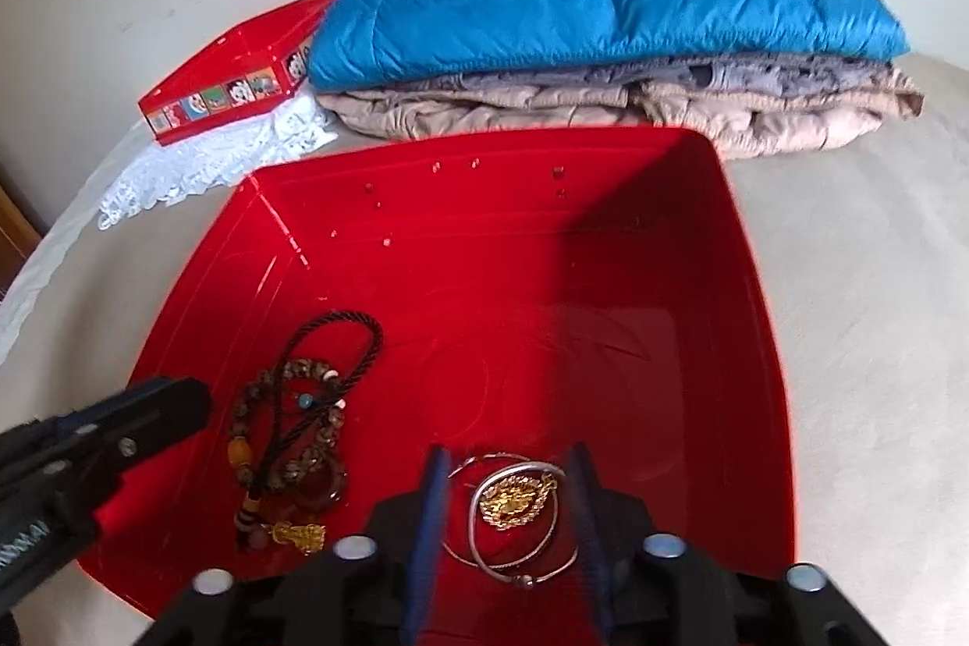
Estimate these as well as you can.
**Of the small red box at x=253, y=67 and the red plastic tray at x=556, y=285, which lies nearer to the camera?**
The red plastic tray.

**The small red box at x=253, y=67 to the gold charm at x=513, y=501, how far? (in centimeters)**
44.6 cm.

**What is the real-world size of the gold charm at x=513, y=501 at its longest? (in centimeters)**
2.9 cm.

